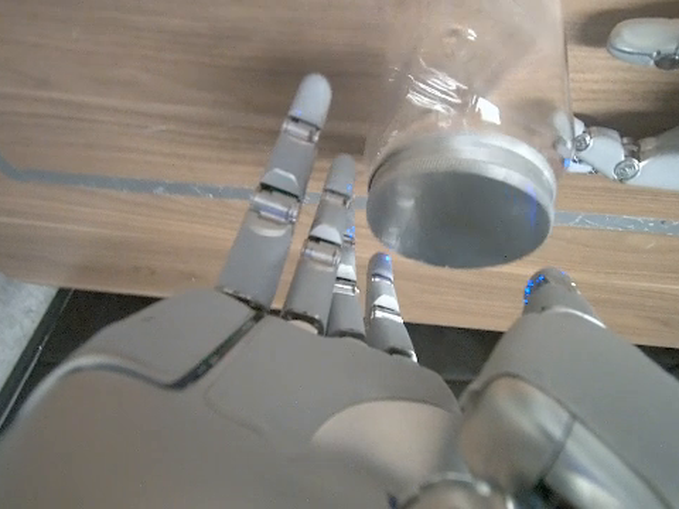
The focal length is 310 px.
How much more distant from the viewpoint is the spot at pixel (67, 245) than the spot at pixel (19, 122)? I need it in inches. Roughly is fine. Answer in a sentence.
Answer:
It's 5 inches farther away.
how far away is the spot at pixel (235, 31) from the camera in this shot
I need it in inches. Roughly is fine. Tell me briefly.
Answer:
7 inches or so.
Which of the two, the spot at pixel (143, 252) or the spot at pixel (582, 480), is further from the camera? Tell me briefly.
Answer:
Farther: the spot at pixel (143, 252)
closer one? the spot at pixel (143, 101) / the spot at pixel (4, 253)
Answer in a sentence.
Answer:
That's the spot at pixel (143, 101).
How far off is the spot at pixel (582, 480) from the spot at pixel (143, 252)? I need it in inches. Roughly is fine. Answer in a sentence.
Answer:
I get 16 inches.
